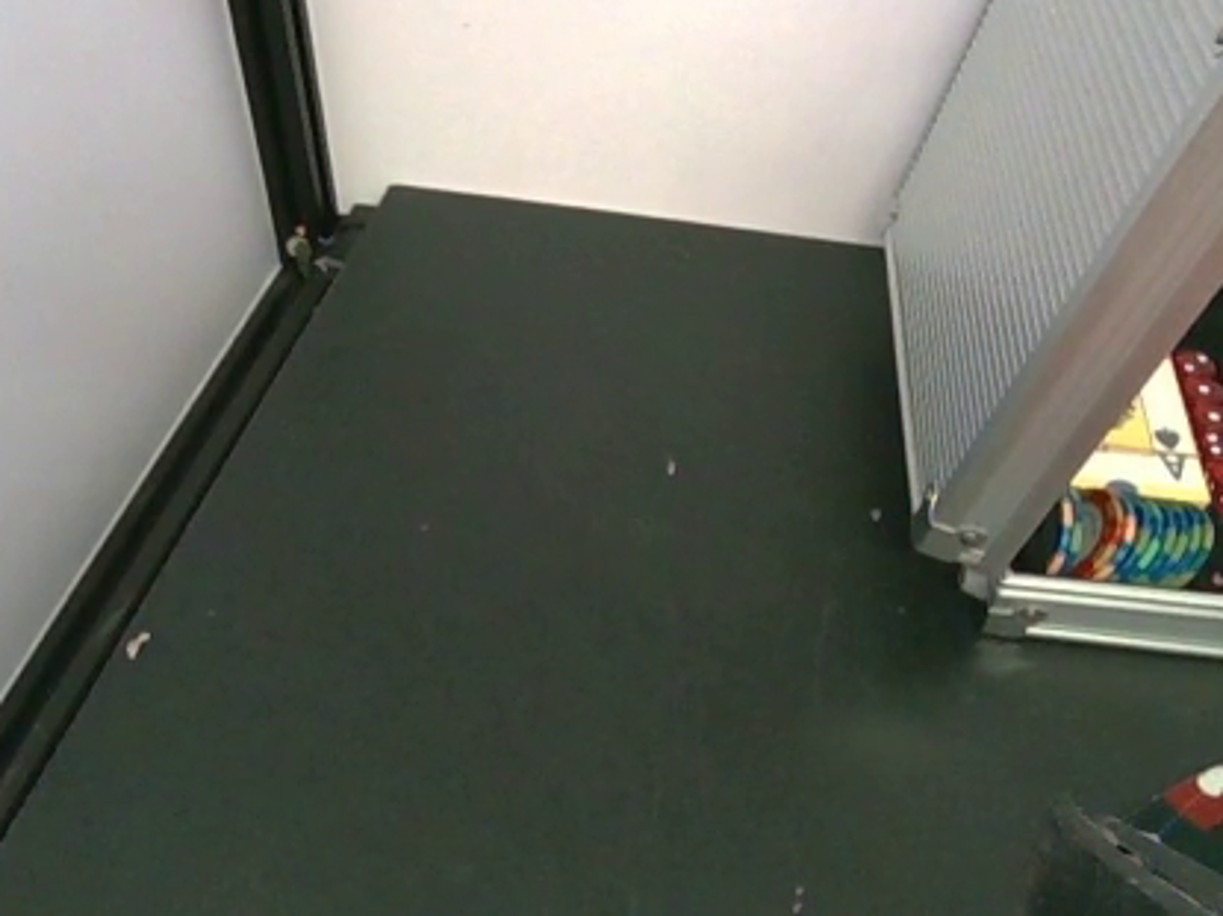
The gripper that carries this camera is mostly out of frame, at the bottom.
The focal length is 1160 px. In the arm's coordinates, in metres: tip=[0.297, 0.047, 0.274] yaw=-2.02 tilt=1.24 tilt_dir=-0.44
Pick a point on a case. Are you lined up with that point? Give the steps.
Case: pixel (1183, 30)
Where the gripper would land, going straight down: below the picture
Error right in the picture ≈ 0.175 m
Error up in the picture ≈ 0.249 m
Picture right, in the arm's axes = (cos(yaw), sin(yaw)) = (cos(-2.02), sin(-2.02)) = (-0.434, -0.901)
Picture up, in the arm's axes = (-sin(yaw), cos(yaw)) = (0.901, -0.434)
Move = error right × picture right + error up × picture up = 0.175 × (-0.434, -0.901) + 0.249 × (0.901, -0.434) = (0.148, -0.266) m
Goal = tip + move = (0.297, 0.047) + (0.148, -0.266) = (0.445, -0.219) m
Distance to move = √(0.148² + (-0.266)²) = 0.304 m
Lined up (within 0.02 m)? 0.304 ≥ 0.02, so no
